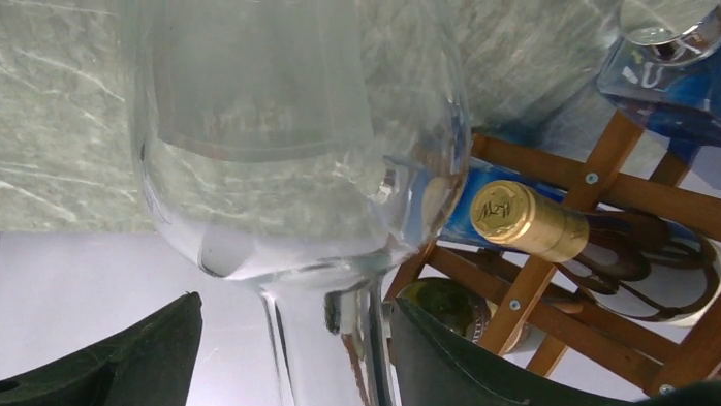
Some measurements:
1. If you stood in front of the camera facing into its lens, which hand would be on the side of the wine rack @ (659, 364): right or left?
left
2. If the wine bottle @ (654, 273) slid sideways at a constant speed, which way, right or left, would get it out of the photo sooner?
right
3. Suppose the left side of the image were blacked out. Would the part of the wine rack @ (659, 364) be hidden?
no
